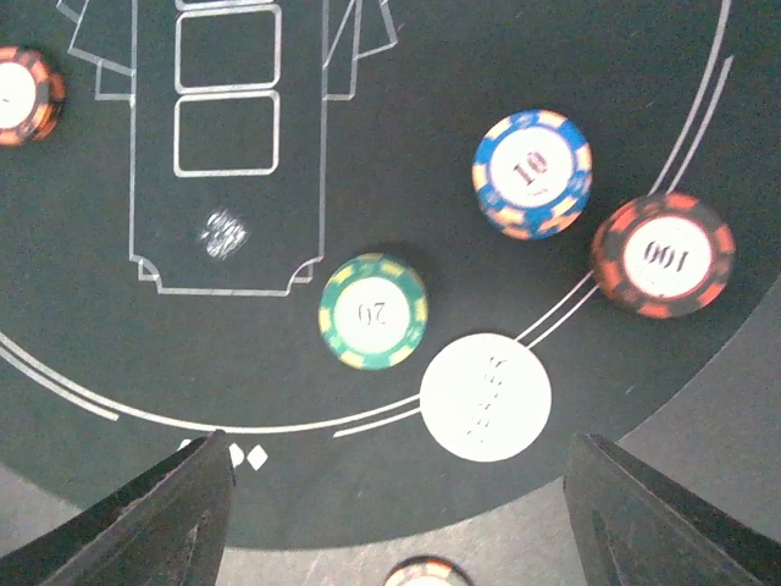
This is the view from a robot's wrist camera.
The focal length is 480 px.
Prompt: Which has less clearance from the photo's top edge, the white DEALER disc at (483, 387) or the blue-white chip at (532, 159)?
Response: The blue-white chip

Prompt: In a vertically flipped version of this photo, is the blue-white chip at (532, 159) on the right or left?
Response: Right

Prompt: After the wrist spins the camera 180 degrees about its viewing axis, where does the blue-white chip at (532, 159) appear, left or right?
Response: Left

